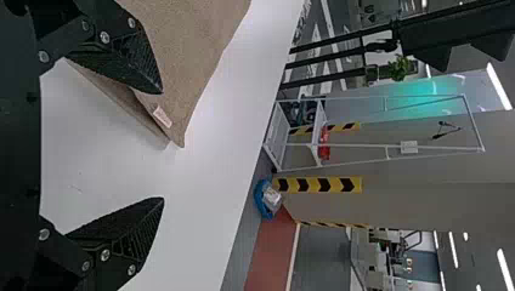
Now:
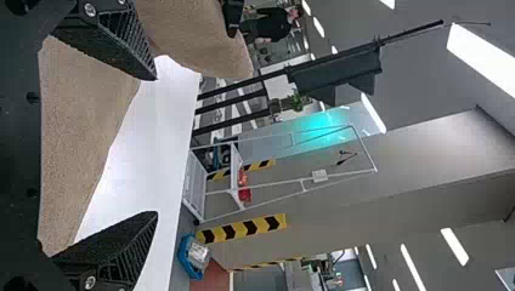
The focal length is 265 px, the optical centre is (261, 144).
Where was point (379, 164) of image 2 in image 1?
[489, 144]
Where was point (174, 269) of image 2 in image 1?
[249, 204]
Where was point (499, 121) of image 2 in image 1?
out of view
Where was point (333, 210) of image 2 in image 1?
[417, 184]
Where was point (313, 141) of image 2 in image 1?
[410, 109]
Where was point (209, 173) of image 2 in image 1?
[292, 128]
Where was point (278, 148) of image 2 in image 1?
[367, 112]
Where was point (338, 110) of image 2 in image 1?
[448, 78]
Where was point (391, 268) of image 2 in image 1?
[478, 271]
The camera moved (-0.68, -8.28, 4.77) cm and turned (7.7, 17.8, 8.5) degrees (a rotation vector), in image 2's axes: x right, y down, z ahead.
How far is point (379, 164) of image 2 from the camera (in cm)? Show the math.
Same point in image 1: (489, 144)
Lens distortion: small
Without the rotation = (489, 144) rotated by (-7.7, -17.8, -8.5) degrees = (374, 154)
Parallax in y = 154 − 164 = -10 px
Pixels from centre = 154 − 144 = 10 px
Depth = (focal length × move down − pixels from centre × move ahead) / parallax = (265 × (-8.28) − 10 × 4.77) / (-10) = (-2194.2 − 47.7) / (-10) = -2241.9 / (-10) = 224.2 cm
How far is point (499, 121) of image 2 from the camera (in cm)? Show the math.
Same point in image 1: out of view, so can't triangulate
Depth ≈ 216.3 cm
